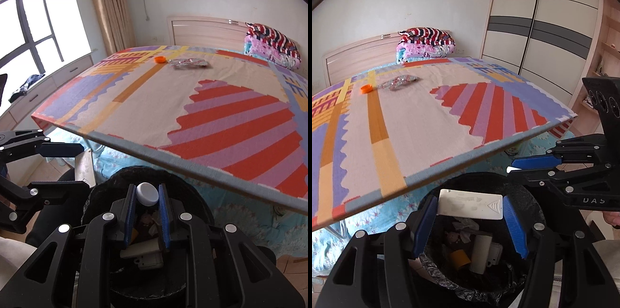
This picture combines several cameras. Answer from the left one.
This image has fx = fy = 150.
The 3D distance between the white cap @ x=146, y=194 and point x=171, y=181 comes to fourteen centimetres.
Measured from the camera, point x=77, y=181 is eleven centimetres away.
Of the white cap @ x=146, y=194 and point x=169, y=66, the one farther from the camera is point x=169, y=66.
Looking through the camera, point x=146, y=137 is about sixteen centimetres away.
